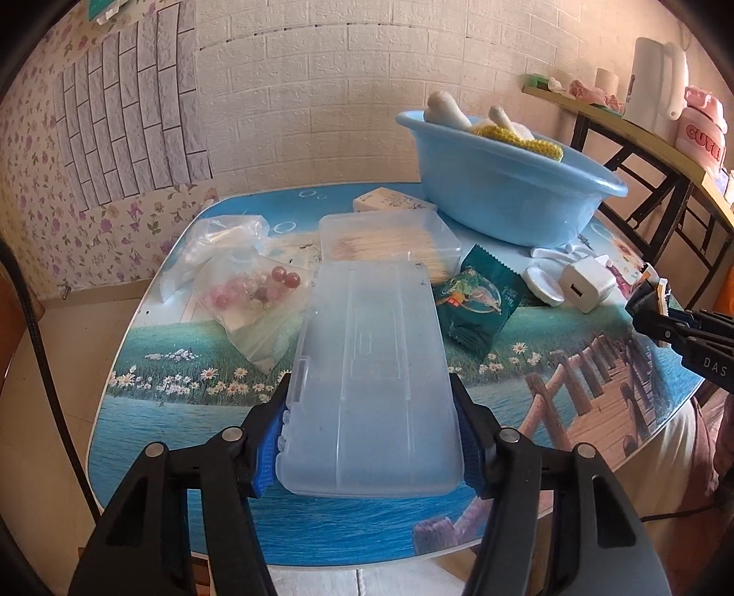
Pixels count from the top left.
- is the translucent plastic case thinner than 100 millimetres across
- yes
